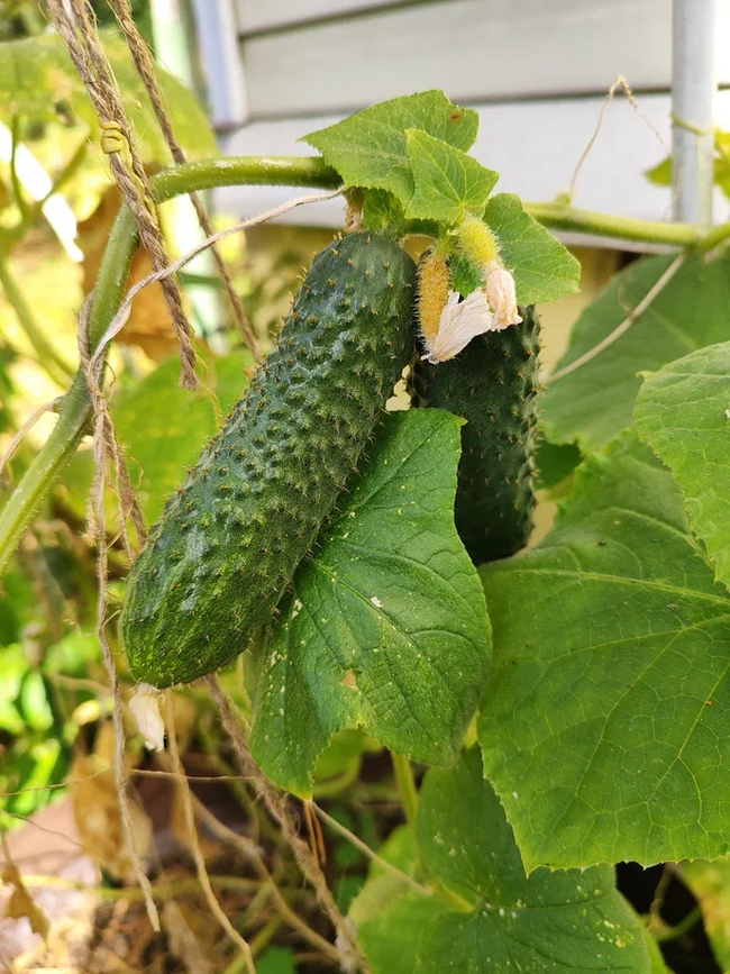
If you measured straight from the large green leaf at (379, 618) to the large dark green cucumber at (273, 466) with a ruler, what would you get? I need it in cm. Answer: 4.3
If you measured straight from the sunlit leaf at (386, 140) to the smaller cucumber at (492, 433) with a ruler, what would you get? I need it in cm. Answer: 7.7
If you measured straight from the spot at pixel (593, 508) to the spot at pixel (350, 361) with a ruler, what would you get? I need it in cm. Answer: 9.3
